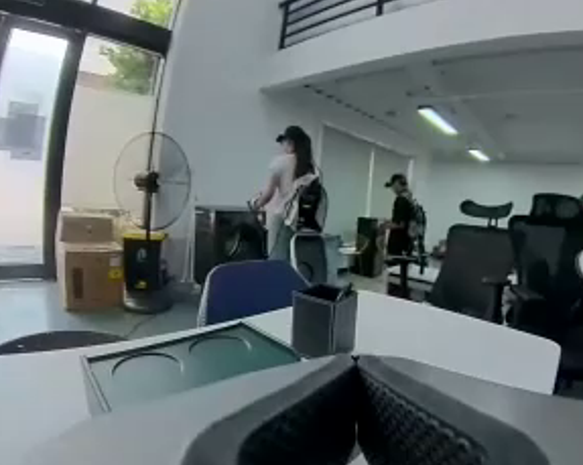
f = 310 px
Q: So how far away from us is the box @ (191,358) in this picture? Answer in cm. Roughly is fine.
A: 40
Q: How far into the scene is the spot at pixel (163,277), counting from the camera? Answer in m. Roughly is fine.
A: 3.22
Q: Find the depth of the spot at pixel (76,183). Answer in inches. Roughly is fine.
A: 116
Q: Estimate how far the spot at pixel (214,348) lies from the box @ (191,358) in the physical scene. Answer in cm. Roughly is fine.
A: 4
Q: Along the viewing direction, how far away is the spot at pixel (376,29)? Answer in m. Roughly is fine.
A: 2.53
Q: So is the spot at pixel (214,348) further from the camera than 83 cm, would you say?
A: no
